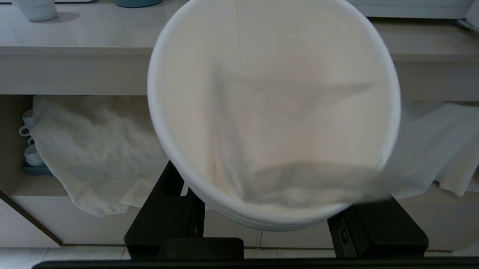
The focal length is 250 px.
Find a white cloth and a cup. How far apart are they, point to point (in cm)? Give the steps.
White cloth: at (100, 150), depth ≈ 74.4 cm
Cup: at (34, 160), depth ≈ 79.7 cm
Difference across the image ≈ 25.3 cm
Depth difference = 79.7 - 74.4 = 5.3 cm
Distance = sqrt(difference across the image^2 + depth difference^2) = sqrt(25.3^2 + 5.3^2) = 25.8 cm
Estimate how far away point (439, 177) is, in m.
0.788
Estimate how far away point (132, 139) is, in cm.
71.7
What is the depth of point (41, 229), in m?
0.898
